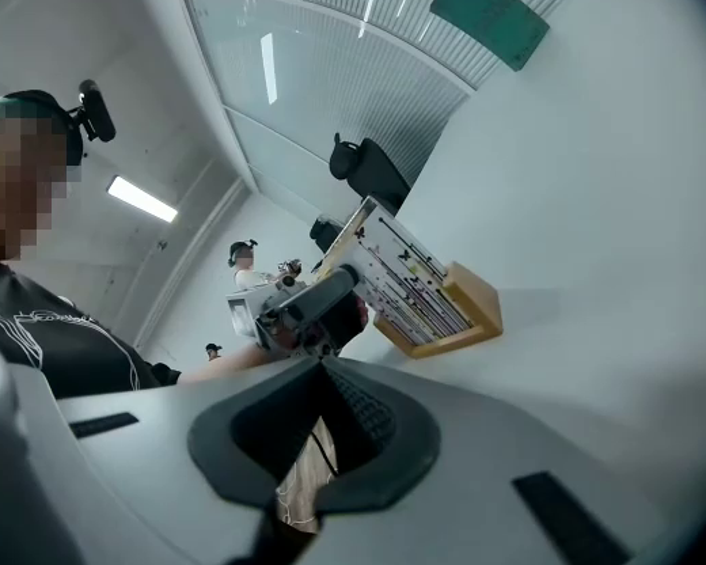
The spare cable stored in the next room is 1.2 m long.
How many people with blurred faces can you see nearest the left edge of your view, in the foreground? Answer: Just one
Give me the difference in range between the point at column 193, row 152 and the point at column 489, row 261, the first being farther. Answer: Roughly 219.8 centimetres.
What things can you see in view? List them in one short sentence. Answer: I can see people in dark headwear, a white box-like object with a flower pattern and wooden edges, a gripper, dark chairs and ceiling lights.
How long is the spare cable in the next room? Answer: 1.2 m
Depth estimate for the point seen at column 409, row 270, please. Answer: Roughly 17.1 centimetres.
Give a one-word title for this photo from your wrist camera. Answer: Workshop
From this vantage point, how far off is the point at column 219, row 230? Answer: Roughly 339.9 centimetres.
